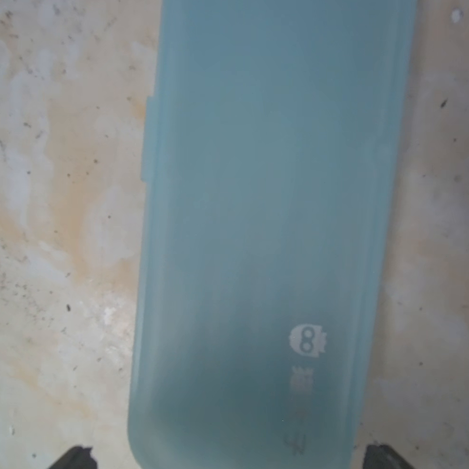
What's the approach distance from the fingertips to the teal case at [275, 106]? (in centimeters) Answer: 5.7 centimeters ahead.
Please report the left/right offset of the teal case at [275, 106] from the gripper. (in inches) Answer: Looks like 0.6 inches right.
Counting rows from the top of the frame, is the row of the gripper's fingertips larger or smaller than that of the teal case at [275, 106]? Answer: The row number is larger for the gripper's fingertips.
